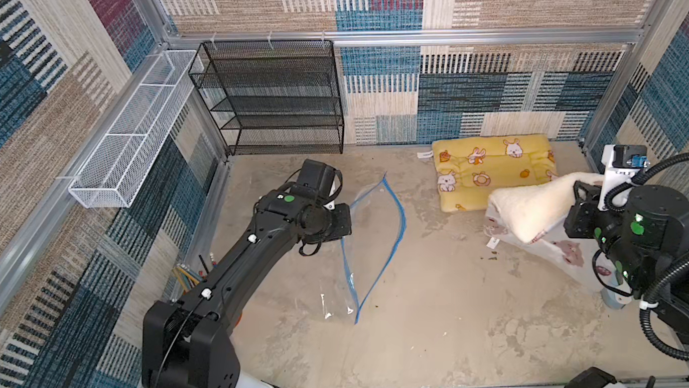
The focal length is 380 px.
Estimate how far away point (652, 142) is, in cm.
96.2
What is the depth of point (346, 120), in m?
1.170
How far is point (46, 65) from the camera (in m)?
0.629
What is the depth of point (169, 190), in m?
0.977
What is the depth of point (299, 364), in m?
0.826
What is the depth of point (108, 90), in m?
0.770
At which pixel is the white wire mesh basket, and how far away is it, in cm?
(116, 172), 71.8 cm
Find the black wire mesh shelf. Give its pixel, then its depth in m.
(266, 97), 1.108 m
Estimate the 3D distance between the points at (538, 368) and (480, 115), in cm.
71.3
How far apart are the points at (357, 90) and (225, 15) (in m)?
0.383
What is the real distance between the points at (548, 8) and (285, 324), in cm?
97.5
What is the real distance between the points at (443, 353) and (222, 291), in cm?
55.3
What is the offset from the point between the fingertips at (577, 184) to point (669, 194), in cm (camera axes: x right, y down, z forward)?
0.5, 1.1, -20.0
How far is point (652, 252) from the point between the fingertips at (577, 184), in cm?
21.2
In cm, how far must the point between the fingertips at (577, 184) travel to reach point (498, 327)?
41.0
